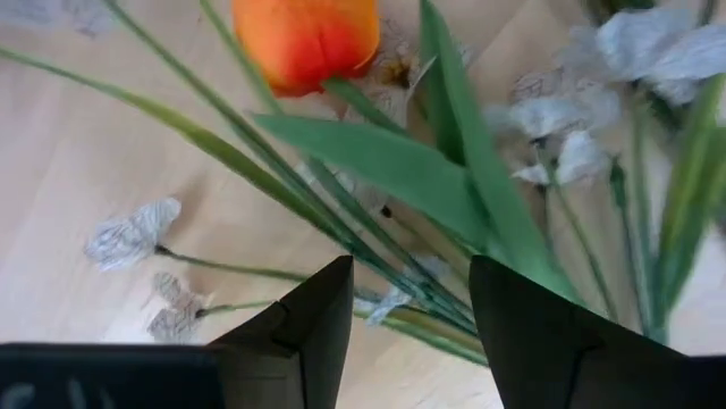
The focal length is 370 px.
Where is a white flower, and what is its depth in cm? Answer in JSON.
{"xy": [127, 238], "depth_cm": 13.2}
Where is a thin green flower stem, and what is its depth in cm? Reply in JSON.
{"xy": [608, 301], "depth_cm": 12.8}
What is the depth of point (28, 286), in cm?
14.6
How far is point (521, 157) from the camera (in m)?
0.109
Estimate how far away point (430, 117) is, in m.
0.105
